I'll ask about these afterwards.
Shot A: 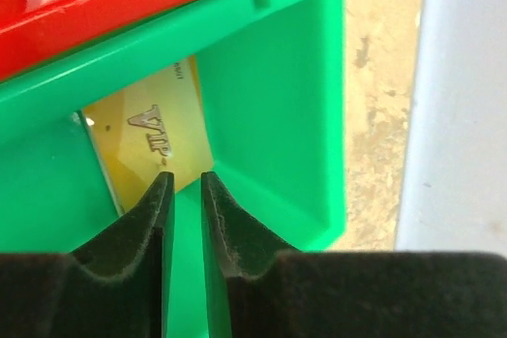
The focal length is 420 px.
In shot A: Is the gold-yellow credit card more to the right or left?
Left

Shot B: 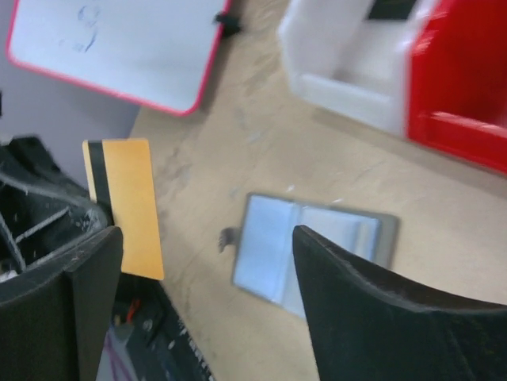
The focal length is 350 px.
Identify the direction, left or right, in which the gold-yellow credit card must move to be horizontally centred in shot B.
Right

